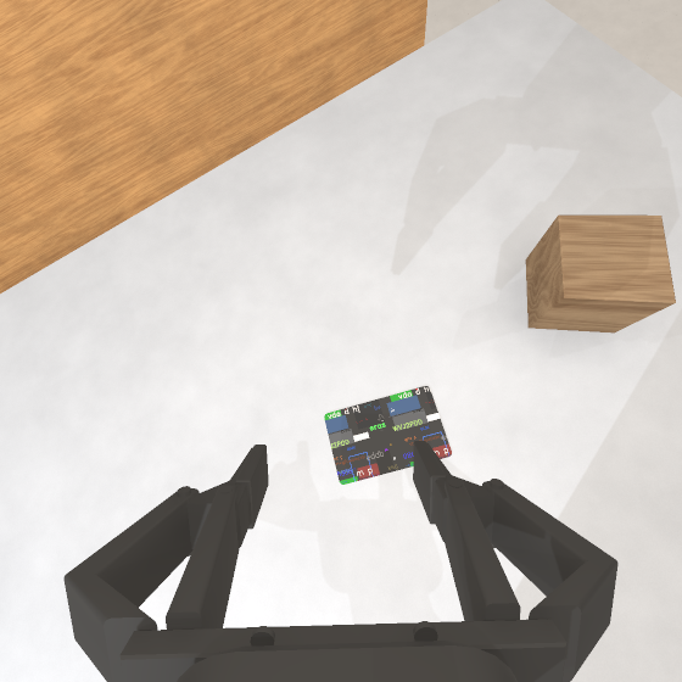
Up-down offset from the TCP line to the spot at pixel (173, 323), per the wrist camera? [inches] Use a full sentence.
To line the gripper up with the spot at pixel (173, 323) in its own frame, it must move 1.9 inches up.
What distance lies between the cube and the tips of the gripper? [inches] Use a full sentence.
The Euclidean distance from the gripper fingertips to the cube is 7.6 inches.
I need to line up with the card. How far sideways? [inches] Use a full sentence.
To be in line with the card, the fingertips should slide 1.3 inches to the right.
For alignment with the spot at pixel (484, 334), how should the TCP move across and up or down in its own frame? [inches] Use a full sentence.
Aiming the tool tip at the spot at pixel (484, 334) without moving forward requires 4.5 inches to the right and 1.8 inches up.
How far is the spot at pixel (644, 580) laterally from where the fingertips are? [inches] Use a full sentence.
Laterally, the spot at pixel (644, 580) lies away from the gripper tips by 7.5 inches to the right.
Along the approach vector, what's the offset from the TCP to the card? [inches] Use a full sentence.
The gripper's remaining advance to be level with the card is 3.6 inches.
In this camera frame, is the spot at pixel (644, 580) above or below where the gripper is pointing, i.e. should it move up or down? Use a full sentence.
Aiming the end effector at the spot at pixel (644, 580) requires, in the camera image, a move down.
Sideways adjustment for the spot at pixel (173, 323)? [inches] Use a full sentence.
The off-center distance of the spot at pixel (173, 323) from the gripper centerline is 6.0 inches to the left.
